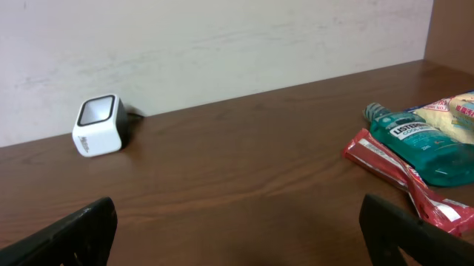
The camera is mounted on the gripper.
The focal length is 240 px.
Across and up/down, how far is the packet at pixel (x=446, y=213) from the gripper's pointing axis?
right 19.3 cm and down 8.7 cm
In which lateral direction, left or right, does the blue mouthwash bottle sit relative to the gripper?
right
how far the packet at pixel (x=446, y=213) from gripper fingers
23.3 cm
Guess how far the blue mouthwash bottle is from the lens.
26.7 cm
